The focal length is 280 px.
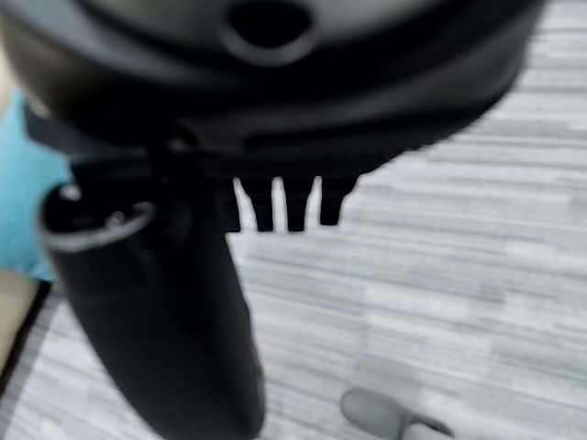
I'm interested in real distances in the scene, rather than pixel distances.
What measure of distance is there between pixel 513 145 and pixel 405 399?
24.48 inches

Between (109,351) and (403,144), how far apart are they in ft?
0.265

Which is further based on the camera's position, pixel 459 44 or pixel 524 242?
pixel 524 242

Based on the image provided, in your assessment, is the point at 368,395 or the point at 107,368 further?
the point at 368,395

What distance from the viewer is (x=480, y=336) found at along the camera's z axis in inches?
21.87

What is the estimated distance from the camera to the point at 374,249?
649 millimetres

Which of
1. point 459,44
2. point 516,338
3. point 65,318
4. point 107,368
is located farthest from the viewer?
point 65,318

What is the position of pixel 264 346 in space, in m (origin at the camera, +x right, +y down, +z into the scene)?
(-0.067, 0.278, 0.657)

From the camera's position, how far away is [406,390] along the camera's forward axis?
552mm

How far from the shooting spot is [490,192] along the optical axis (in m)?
0.635

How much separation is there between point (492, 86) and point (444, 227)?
2.135 feet

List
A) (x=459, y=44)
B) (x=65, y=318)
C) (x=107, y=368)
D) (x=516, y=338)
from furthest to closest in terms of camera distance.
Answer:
(x=65, y=318) > (x=516, y=338) > (x=107, y=368) > (x=459, y=44)

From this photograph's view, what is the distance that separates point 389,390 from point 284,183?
0.597m

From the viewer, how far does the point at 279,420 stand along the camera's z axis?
23.78 inches

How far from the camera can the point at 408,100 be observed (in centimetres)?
5.2

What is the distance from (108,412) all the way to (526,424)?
0.906 m

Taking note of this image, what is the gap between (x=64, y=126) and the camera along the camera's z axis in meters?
0.050

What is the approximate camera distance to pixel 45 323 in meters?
0.813

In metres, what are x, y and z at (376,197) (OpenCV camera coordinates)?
(0.208, -0.079, 0.687)

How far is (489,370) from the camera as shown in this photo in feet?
1.756

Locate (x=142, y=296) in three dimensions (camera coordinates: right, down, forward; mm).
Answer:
(-31, 14, 58)

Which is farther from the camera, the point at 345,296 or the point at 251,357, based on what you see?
the point at 345,296

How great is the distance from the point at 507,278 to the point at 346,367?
1.261 feet
